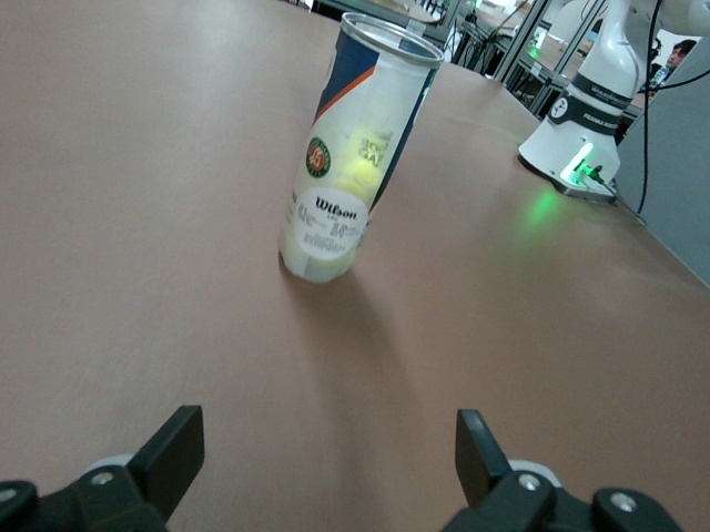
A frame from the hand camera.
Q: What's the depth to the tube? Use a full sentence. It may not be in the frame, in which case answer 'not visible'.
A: In this image, the depth of the tube is roughly 0.313 m.
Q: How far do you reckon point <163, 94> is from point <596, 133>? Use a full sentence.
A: Going straight from point <163, 94> to point <596, 133> covers 0.730 m.
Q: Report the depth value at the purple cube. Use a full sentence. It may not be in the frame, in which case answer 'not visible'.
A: not visible
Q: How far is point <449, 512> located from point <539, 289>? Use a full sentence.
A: Point <539, 289> lies at a distance from point <449, 512> of about 0.326 m.
